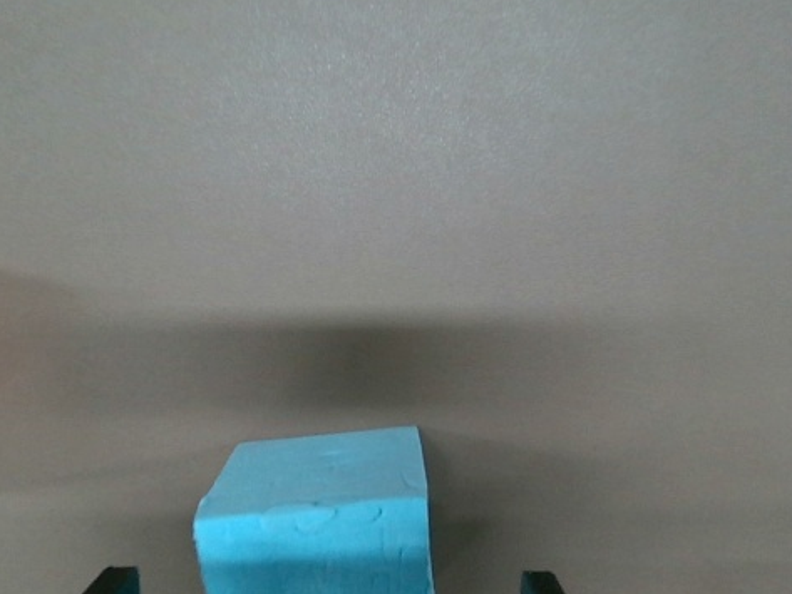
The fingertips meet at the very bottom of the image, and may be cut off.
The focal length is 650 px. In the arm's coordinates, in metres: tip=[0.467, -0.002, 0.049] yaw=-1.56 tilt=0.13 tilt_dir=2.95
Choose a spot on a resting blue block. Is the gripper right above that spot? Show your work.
Resting blue block: pixel (310, 526)
Where the gripper would land: (332, 585)
Offset right in the image ≈ -0.005 m
Offset up in the image ≈ 0.020 m
Image right, in the arm's axes = (cos(yaw), sin(yaw)) = (cos(-1.56), sin(-1.56)) = (0.011, -1.000)
Image up, in the arm's axes = (-sin(yaw), cos(yaw)) = (1.000, 0.011)
Move = offset right · image right + offset up · image up = -0.005 · (0.011, -1.000) + 0.020 · (1.000, 0.011) = (0.020, 0.005) m
Goal = tip + move = (0.467, -0.002) + (0.020, 0.005) = (0.487, 0.003) m
Length of the move = √(0.020² + 0.005²) = 0.021 m
Lined up (within 0.02 m)? 0.021 ≥ 0.02, so no
